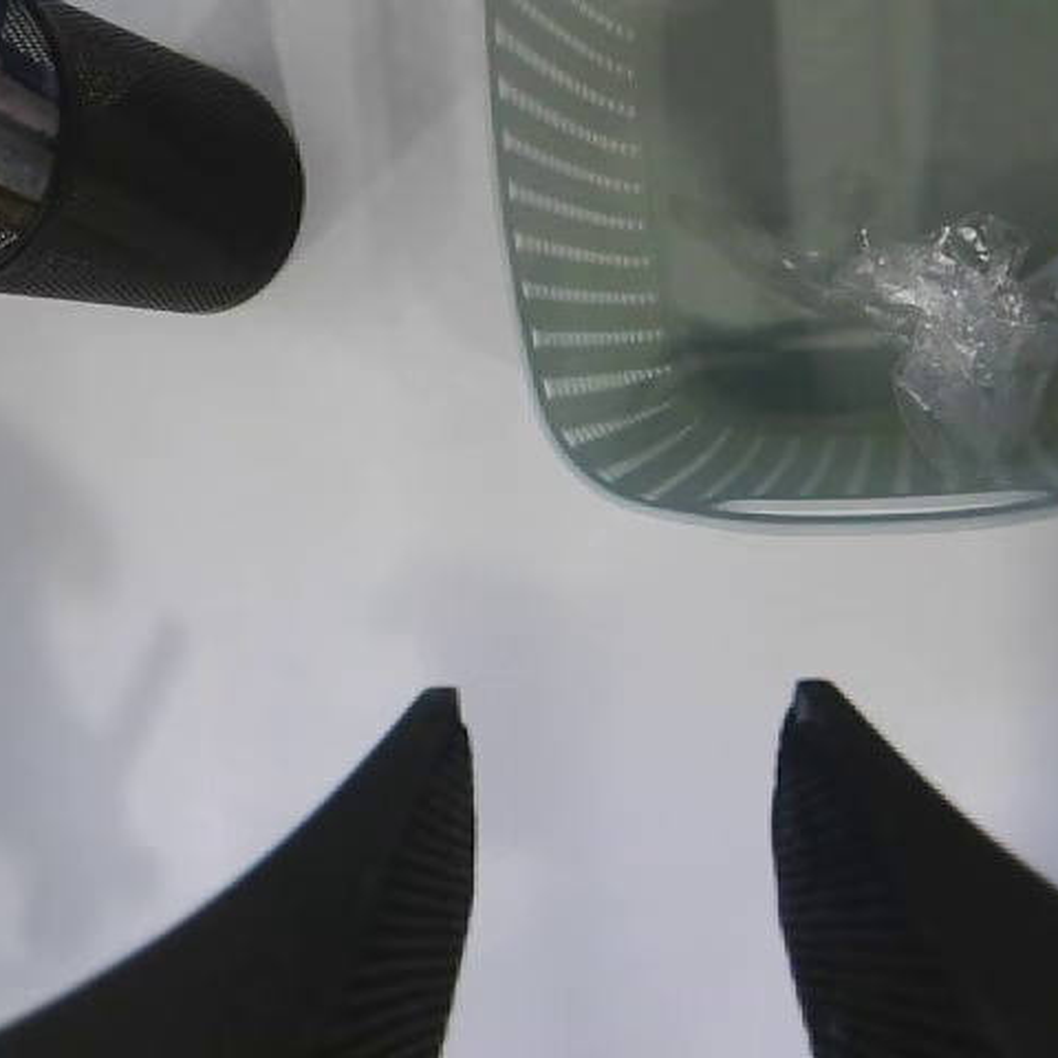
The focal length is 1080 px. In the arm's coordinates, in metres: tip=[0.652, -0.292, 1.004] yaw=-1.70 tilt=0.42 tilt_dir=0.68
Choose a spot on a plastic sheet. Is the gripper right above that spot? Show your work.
Plastic sheet: pixel (966, 331)
Going straight down, the gripper lands at: (768, 536)
Offset right in the picture ≈ 0.039 m
Offset up in the picture ≈ 0.042 m
Picture right, in the arm's axes = (cos(yaw), sin(yaw)) = (cos(-1.70), sin(-1.70)) = (-0.129, -0.992)
Picture up, in the arm's axes = (-sin(yaw), cos(yaw)) = (0.992, -0.129)
Move = offset right × picture right + offset up × picture up = 0.039 × (-0.129, -0.992) + 0.042 × (0.992, -0.129) = (0.037, -0.044) m
Target = tip + move = (0.652, -0.292) + (0.037, -0.044) = (0.689, -0.336) m
Length of the move = √(0.037² + (-0.044)²) = 0.057 m
Lined up (within 0.02 m)? 0.057 ≥ 0.02, so no
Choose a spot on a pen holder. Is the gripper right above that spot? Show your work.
Pen holder: pixel (128, 186)
Going straight down, the gripper lands at: (768, 536)
Offset right in the picture ≈ -0.172 m
Offset up in the picture ≈ 0.079 m
Picture right, in the arm's axes = (cos(yaw), sin(yaw)) = (cos(-1.70), sin(-1.70)) = (-0.129, -0.992)
Picture up, in the arm's axes = (-sin(yaw), cos(yaw)) = (0.992, -0.129)
Move = offset right × picture right + offset up × picture up = -0.172 × (-0.129, -0.992) + 0.079 × (0.992, -0.129) = (0.101, 0.160) m
Target = tip + move = (0.652, -0.292) + (0.101, 0.160) = (0.753, -0.132) m
Length of the move = √(0.101² + 0.160²) = 0.189 m
Lined up (within 0.02 m)? 0.189 ≥ 0.02, so no
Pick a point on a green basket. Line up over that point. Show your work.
Green basket: pixel (583, 331)
Going straight down, the gripper lands at: (768, 536)
Offset right in the picture ≈ -0.053 m
Offset up in the picture ≈ 0.043 m
Picture right, in the arm's axes = (cos(yaw), sin(yaw)) = (cos(-1.70), sin(-1.70)) = (-0.129, -0.992)
Picture up, in the arm's axes = (-sin(yaw), cos(yaw)) = (0.992, -0.129)
Move = offset right × picture right + offset up × picture up = -0.053 × (-0.129, -0.992) + 0.043 × (0.992, -0.129) = (0.049, 0.047) m
Target = tip + move = (0.652, -0.292) + (0.049, 0.047) = (0.701, -0.245) m
Length of the move = √(0.049² + 0.047²) = 0.068 m
Lined up before the move (within 0.02 m)? 0.068 ≥ 0.02, so no
